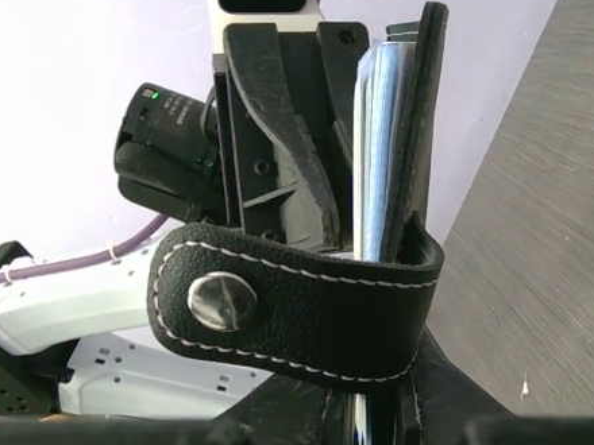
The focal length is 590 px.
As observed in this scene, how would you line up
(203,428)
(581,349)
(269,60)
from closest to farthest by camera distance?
1. (203,428)
2. (269,60)
3. (581,349)

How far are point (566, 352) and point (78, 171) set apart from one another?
618mm

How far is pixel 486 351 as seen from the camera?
51.8cm

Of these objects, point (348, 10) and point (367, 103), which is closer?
point (367, 103)

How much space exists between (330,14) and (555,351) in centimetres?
48.9

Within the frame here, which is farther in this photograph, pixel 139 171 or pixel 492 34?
pixel 492 34

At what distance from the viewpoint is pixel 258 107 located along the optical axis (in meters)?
0.23

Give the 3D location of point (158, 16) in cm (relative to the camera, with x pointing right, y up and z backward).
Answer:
(-15.7, 23.8, -72.3)

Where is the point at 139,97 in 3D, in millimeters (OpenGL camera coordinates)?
(-83, 67, -336)

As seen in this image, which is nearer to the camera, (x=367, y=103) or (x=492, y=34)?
(x=367, y=103)

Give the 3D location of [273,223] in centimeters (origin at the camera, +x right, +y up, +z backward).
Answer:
(-0.9, 0.0, -24.5)

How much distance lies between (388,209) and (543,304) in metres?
0.40

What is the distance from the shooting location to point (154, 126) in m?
0.33

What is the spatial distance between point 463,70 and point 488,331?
359 mm

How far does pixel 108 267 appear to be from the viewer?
427mm

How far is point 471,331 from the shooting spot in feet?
1.85

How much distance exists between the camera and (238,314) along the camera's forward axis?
0.09 metres

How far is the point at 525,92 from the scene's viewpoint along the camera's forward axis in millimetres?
644

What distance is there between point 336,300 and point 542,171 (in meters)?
0.51

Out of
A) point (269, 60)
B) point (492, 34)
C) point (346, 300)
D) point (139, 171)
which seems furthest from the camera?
point (492, 34)

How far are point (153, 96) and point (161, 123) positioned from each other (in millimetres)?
17

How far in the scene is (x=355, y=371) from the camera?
84 mm

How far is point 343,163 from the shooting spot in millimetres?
218
